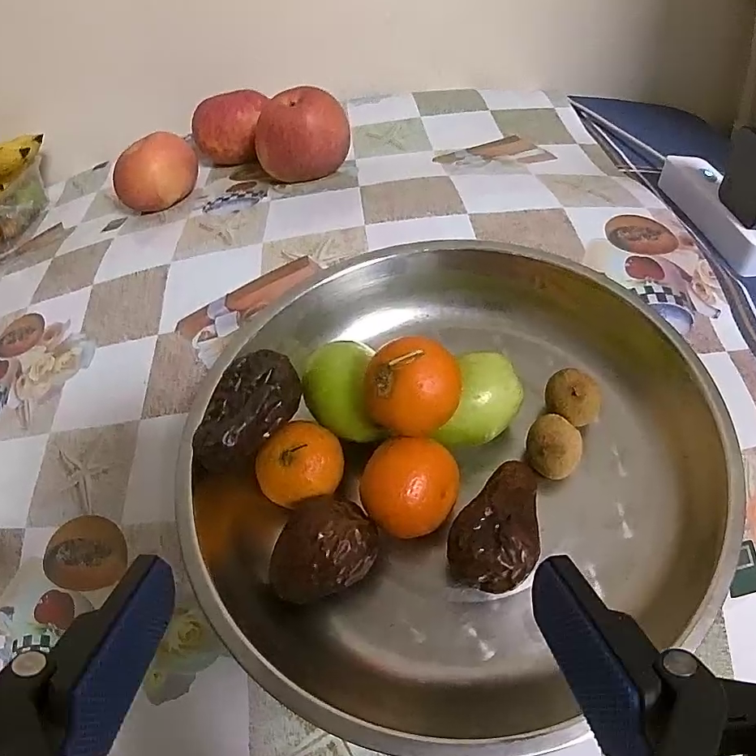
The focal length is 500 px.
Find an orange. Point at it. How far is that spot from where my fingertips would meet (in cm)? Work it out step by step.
Where the fingertips would meet: pixel (353, 563), depth ≈ 12.9 cm
Orange: pixel (413, 474), depth ≈ 17.6 cm
Ahead = object depth - fingertip depth = 17.6 - 12.9 = 4.7 cm
Right of the fingertips ≈ 2.2 cm
Down from the fingertips ≈ -1.9 cm
Straight-line distance = sqrt(ahead^2 + right^2 + down^2) = sqrt(4.7^2 + 2.2^2 + (-1.9)^2) = 5.5 cm
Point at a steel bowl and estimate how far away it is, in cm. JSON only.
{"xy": [408, 664], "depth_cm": 17.2}
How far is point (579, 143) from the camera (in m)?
0.355
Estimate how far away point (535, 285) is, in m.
0.238
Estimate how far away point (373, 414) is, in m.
0.180
